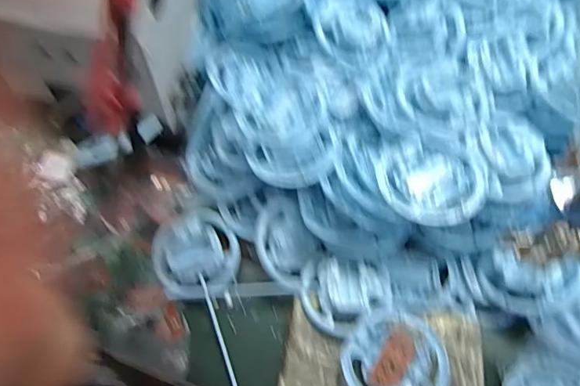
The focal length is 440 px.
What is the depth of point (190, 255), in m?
0.52
